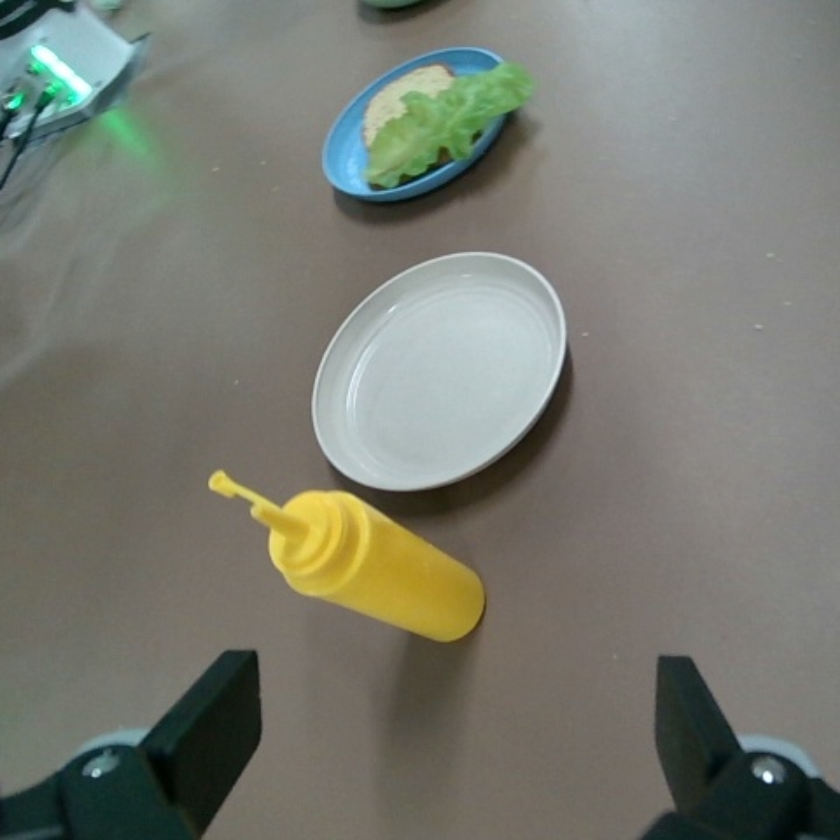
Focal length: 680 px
the yellow squeeze bottle at column 335, row 546 L/R of the jaws	Left
the yellow squeeze bottle at column 335, row 546 forward distance from tips along the tool axis	4.8 inches
